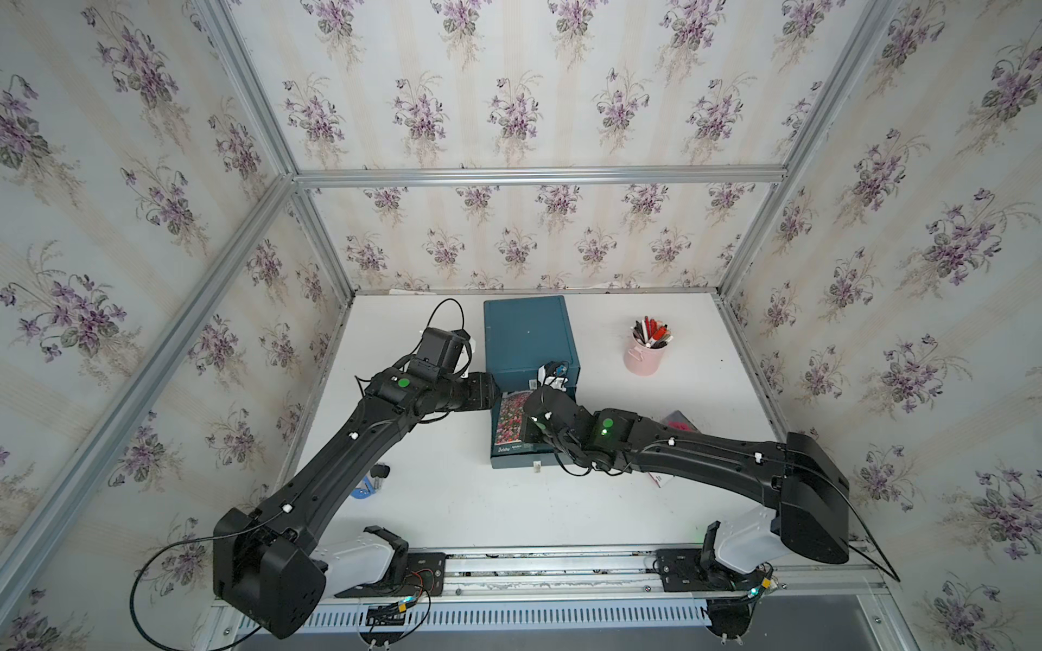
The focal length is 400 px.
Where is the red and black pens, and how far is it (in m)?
(646, 331), 1.001 m
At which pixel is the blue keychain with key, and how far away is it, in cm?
(379, 472), 84.3 cm
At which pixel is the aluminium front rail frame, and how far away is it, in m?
(554, 589), 0.736 m
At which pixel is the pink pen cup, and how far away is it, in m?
(642, 360), 0.973 m
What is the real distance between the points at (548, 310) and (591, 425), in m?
0.339
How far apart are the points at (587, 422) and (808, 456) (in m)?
0.272
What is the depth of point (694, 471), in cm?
49.1
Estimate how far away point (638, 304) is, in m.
1.227
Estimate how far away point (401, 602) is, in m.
0.707
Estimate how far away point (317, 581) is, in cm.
42.6
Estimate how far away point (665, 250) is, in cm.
118.2
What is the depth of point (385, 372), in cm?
55.4
